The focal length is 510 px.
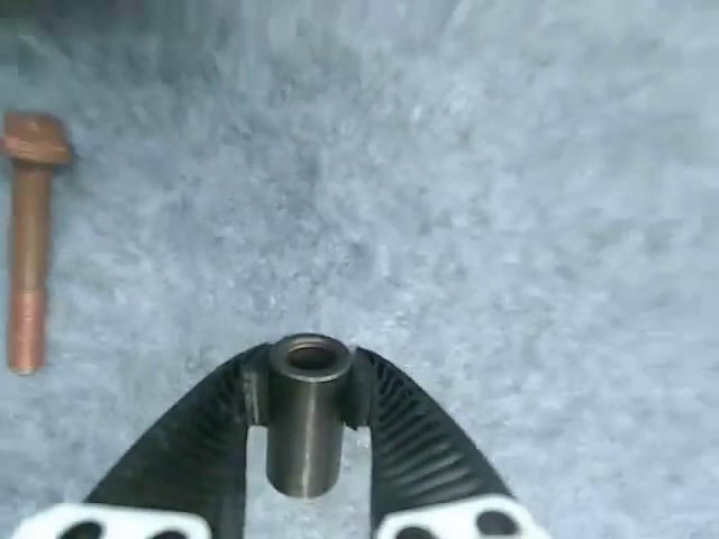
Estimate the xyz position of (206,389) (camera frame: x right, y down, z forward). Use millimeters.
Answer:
(-30, 27, 106)

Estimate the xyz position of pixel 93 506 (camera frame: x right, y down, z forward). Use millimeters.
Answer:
(-38, 36, 75)

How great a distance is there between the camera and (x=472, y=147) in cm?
14.8

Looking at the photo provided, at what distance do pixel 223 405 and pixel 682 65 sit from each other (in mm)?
152

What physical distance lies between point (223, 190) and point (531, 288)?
3.88 inches

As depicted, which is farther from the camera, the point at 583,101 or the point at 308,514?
the point at 308,514

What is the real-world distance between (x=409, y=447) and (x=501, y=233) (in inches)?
3.29

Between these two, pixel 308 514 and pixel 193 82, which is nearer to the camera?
pixel 193 82

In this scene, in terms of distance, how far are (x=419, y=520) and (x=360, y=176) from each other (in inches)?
3.77

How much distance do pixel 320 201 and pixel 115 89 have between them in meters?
0.06

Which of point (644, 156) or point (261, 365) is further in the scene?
point (644, 156)

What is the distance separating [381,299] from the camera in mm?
159

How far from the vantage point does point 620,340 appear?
0.17 meters

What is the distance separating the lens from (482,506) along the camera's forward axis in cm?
7.8

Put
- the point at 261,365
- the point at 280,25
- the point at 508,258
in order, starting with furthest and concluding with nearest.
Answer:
1. the point at 508,258
2. the point at 280,25
3. the point at 261,365

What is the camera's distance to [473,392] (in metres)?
0.17

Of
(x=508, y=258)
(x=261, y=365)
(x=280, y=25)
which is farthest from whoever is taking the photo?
(x=508, y=258)

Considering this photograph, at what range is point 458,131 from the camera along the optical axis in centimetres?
14.6

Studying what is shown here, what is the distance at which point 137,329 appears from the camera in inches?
6.17

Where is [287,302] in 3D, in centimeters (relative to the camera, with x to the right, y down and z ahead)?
(-2.0, 1.3, 15.7)

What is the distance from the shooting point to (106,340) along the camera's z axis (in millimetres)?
157

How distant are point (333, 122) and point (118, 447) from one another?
4.86 inches

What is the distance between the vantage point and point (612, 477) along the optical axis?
0.593 feet
